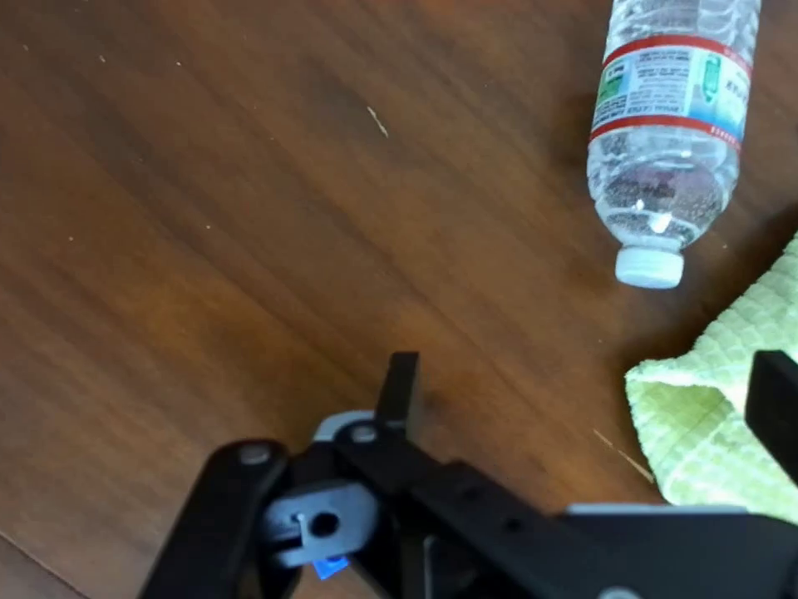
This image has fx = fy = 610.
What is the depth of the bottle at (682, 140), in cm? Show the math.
Actual span ≈ 6.1 cm
Edges: (591, 129), (739, 148)
Span in pixels = sqrt((739 - 591)^2 + (148 - 129)^2) = 149 px
Depth = focal length * actual span / span in pixels = 610 * 6.1 / 149 = 25.0 cm
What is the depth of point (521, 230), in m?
0.288
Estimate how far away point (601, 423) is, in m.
0.291
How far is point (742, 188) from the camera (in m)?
0.324
